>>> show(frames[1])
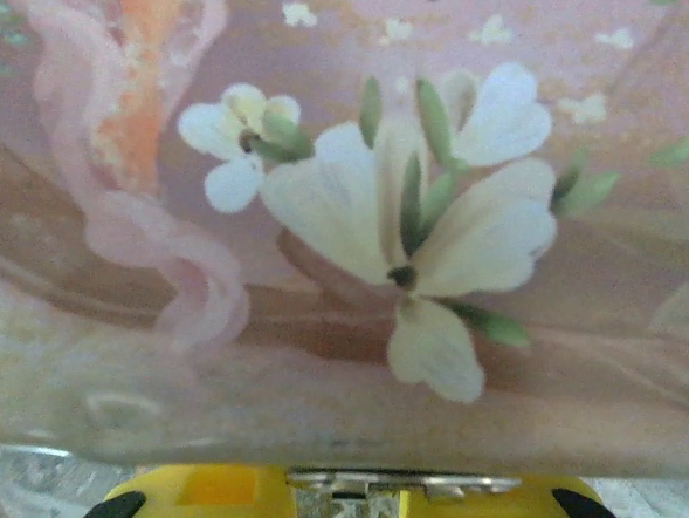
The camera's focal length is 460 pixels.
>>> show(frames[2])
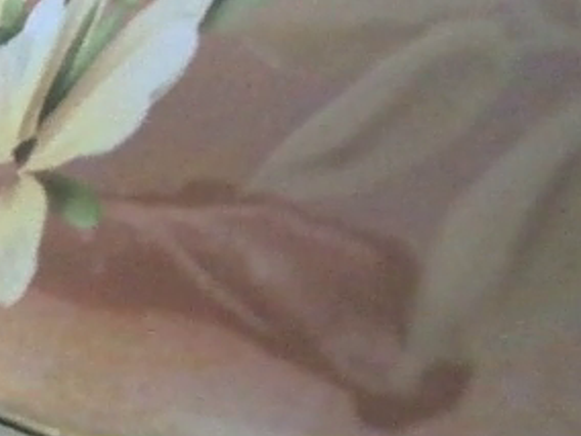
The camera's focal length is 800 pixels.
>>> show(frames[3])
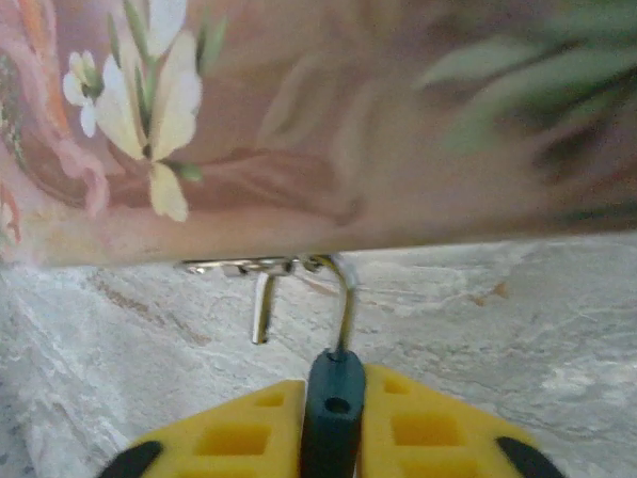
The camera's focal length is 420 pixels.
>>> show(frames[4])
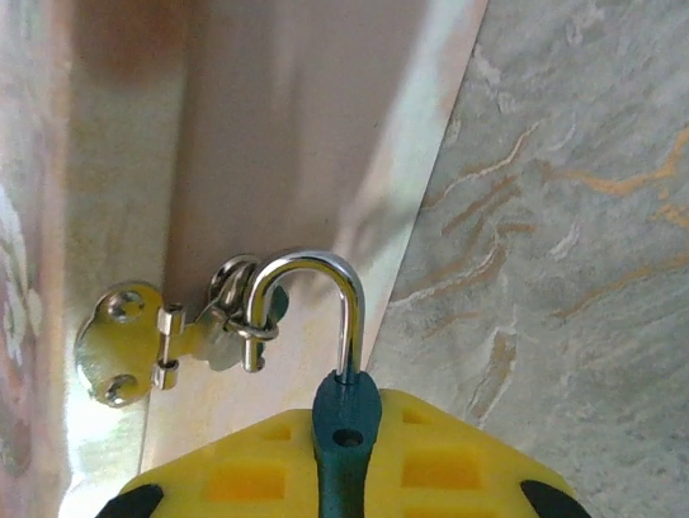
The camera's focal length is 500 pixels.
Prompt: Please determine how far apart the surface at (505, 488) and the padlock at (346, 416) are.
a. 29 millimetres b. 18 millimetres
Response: a. 29 millimetres

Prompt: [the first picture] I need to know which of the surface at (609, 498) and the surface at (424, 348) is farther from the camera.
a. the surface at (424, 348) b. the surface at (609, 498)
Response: b. the surface at (609, 498)

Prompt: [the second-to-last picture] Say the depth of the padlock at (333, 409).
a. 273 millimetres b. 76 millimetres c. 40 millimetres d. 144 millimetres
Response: b. 76 millimetres

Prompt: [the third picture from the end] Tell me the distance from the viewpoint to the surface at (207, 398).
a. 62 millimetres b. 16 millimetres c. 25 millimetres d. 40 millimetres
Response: a. 62 millimetres

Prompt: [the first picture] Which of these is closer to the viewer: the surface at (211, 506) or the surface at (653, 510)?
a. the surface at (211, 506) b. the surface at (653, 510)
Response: a. the surface at (211, 506)

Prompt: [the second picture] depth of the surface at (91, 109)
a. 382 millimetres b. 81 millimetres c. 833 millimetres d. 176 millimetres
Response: b. 81 millimetres

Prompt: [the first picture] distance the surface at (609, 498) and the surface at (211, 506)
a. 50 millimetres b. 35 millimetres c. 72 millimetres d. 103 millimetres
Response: d. 103 millimetres

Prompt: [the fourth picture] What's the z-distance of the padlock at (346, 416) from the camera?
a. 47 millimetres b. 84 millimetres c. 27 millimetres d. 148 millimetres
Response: b. 84 millimetres

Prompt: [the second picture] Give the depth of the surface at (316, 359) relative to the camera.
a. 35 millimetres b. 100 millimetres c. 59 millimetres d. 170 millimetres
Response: c. 59 millimetres

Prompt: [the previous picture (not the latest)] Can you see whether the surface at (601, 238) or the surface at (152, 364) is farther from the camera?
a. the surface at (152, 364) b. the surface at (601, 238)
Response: a. the surface at (152, 364)

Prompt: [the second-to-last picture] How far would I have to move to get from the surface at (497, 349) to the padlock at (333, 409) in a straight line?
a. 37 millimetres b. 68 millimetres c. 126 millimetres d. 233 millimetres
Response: b. 68 millimetres

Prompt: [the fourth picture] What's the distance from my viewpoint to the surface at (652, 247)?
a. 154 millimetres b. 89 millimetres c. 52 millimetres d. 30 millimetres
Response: b. 89 millimetres

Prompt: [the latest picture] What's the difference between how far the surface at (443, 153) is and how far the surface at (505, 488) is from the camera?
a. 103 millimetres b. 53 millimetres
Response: b. 53 millimetres

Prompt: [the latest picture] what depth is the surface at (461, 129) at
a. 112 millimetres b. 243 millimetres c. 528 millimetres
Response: a. 112 millimetres

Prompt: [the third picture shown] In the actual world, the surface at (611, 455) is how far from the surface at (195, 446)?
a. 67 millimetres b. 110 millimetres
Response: b. 110 millimetres

